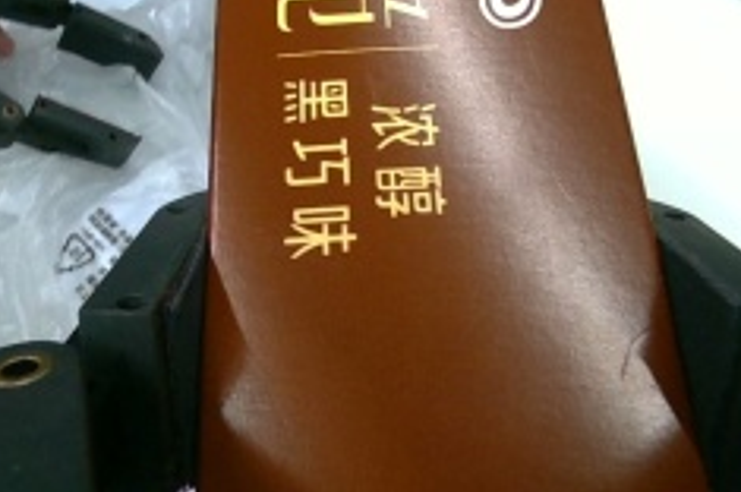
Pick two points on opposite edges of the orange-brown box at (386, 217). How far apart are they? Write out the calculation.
Real size: about 5.4 cm
Opposite edges: (212, 217), (647, 217)
Size in pixels = 647 - 212 = 435 px
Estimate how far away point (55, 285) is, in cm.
25.0
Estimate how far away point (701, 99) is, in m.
0.278
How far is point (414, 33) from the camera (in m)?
0.093
